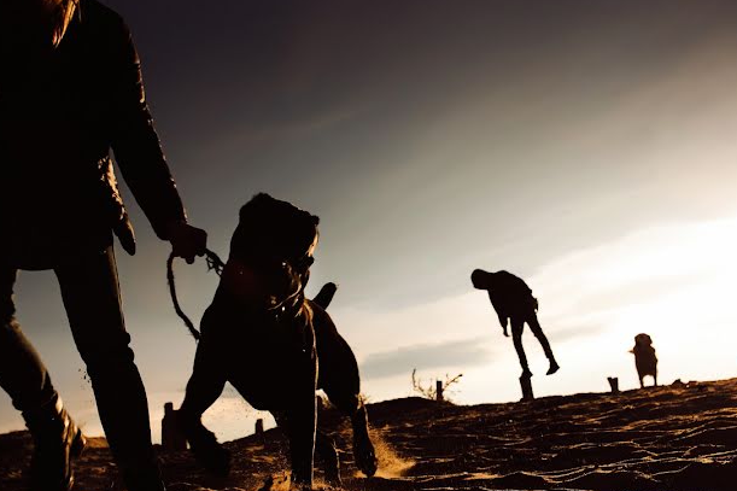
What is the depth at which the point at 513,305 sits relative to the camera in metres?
11.5

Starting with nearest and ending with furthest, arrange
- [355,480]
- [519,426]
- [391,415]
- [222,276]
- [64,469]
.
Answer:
[64,469] → [222,276] → [355,480] → [519,426] → [391,415]

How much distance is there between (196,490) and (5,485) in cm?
269

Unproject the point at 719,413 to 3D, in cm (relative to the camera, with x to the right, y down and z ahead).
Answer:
(291, 141, 544)

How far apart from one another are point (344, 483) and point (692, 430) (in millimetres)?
2505

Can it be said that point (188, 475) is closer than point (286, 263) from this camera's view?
No

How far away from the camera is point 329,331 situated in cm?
432

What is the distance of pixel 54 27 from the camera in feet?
7.00

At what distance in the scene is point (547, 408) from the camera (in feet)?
27.0

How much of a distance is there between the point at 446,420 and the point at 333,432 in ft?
5.01

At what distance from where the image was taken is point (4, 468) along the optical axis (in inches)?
270

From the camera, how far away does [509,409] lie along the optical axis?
8.84m

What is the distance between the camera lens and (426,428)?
750 cm

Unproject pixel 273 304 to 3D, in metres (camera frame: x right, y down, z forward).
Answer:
(-0.47, 0.29, 3.02)

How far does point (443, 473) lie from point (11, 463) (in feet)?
20.5

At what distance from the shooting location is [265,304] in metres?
2.99

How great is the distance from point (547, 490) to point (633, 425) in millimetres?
2934

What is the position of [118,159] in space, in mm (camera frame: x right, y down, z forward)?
(-1020, -347, 2484)

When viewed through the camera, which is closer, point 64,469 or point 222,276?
point 64,469

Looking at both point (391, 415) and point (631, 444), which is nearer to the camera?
point (631, 444)

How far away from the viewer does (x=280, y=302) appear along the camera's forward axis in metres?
3.07

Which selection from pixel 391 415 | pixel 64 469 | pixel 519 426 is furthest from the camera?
pixel 391 415

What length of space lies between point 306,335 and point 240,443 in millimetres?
6238
